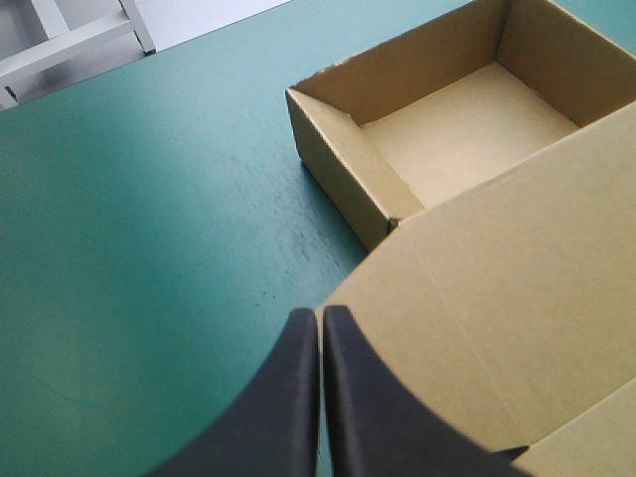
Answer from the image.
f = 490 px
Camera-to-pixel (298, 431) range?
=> 6.9 centimetres.
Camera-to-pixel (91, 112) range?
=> 64.8 centimetres.
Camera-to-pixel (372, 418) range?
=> 7.2 centimetres.
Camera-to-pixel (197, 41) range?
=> 71.4 centimetres.
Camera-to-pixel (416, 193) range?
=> 50.8 centimetres.
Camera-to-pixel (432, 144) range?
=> 54.5 centimetres.
